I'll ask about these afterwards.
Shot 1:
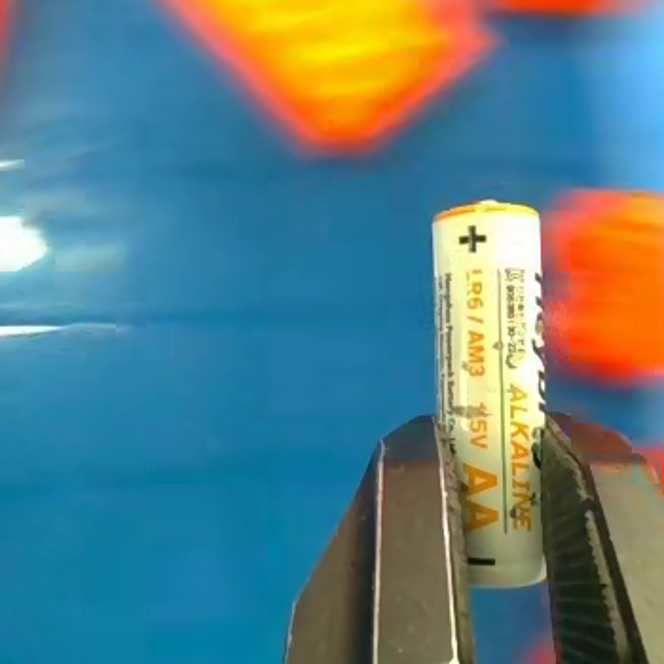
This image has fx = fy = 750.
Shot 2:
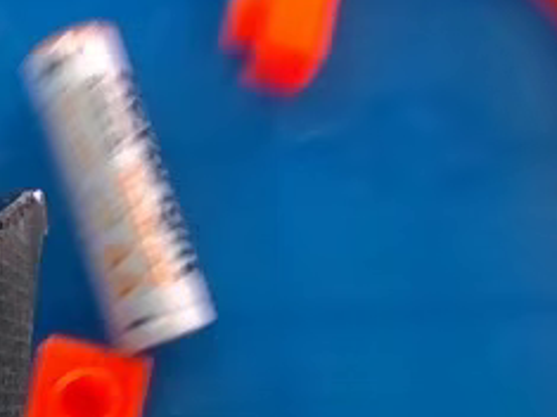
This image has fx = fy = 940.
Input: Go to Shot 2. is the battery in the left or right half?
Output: left
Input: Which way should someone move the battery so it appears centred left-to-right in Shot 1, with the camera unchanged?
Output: left
